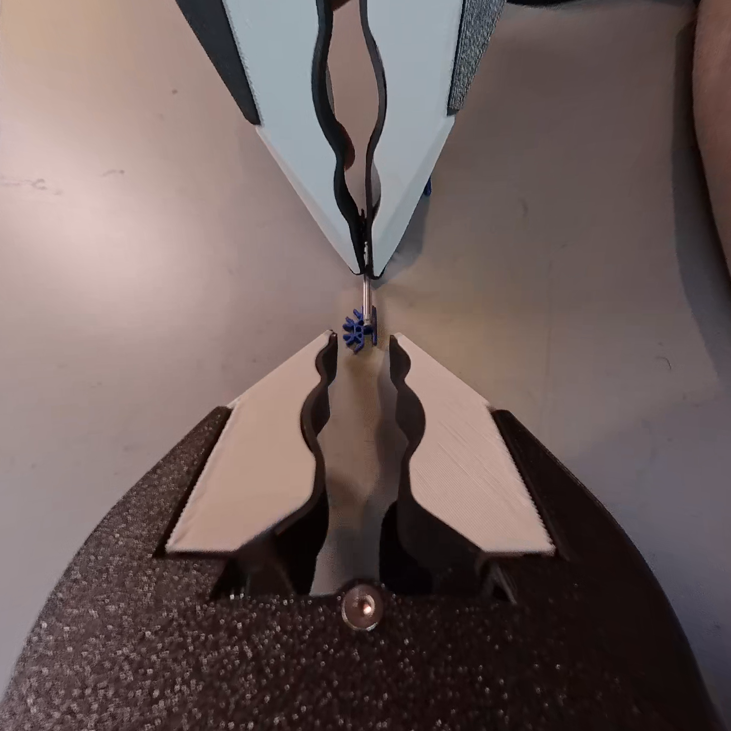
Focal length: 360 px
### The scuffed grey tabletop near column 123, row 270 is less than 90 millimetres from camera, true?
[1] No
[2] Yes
1

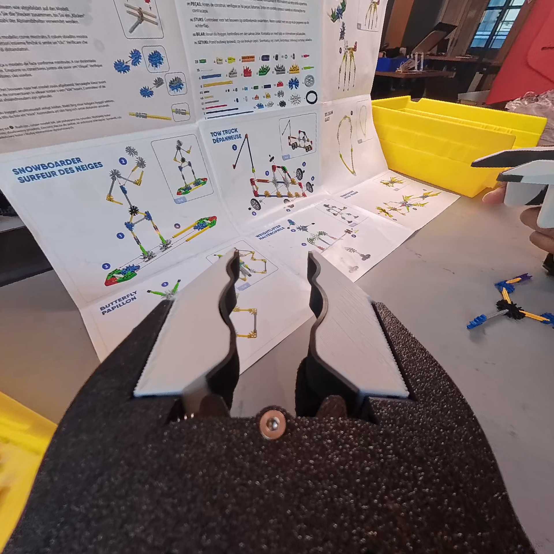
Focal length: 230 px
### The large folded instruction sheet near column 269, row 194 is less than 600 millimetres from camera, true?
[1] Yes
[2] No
1

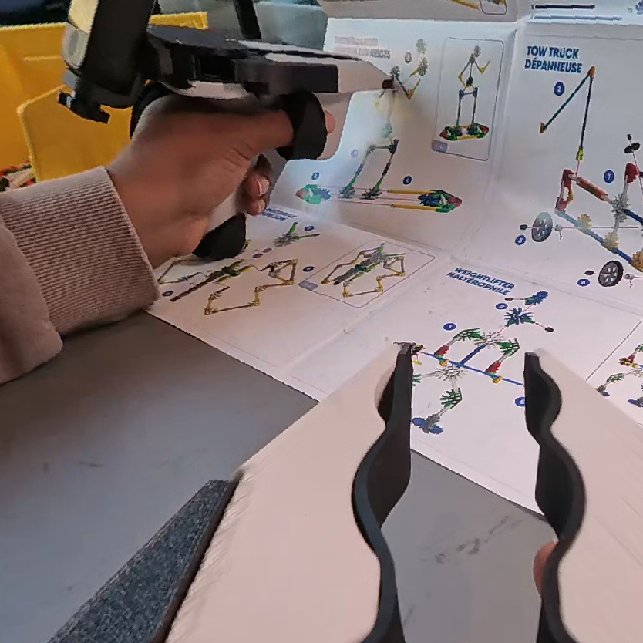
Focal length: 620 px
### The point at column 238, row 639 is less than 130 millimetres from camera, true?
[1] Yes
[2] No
1

